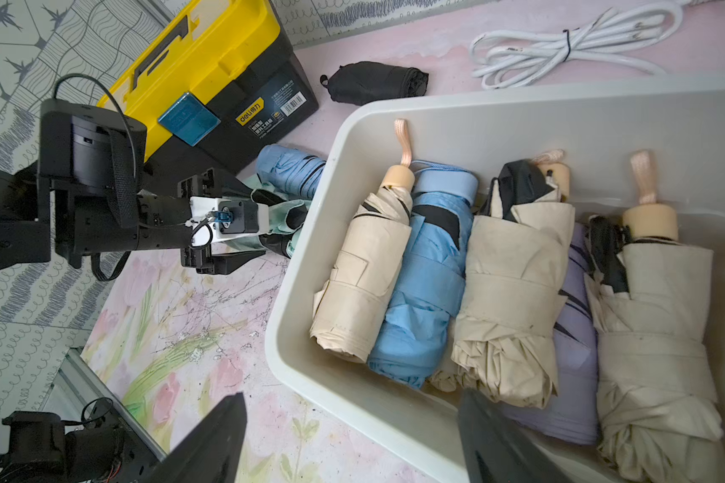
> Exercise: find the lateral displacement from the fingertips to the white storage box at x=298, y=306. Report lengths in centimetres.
4.1cm left.
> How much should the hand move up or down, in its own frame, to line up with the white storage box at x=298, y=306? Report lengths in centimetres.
4.9cm down.
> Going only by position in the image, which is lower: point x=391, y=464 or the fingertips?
Point x=391, y=464.
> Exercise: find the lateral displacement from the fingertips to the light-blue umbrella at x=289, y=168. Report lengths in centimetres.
9.3cm left.
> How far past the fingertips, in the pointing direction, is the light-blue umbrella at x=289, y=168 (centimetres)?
36.8cm.
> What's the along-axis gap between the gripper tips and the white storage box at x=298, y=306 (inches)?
4.6in.
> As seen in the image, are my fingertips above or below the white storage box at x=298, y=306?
Below.
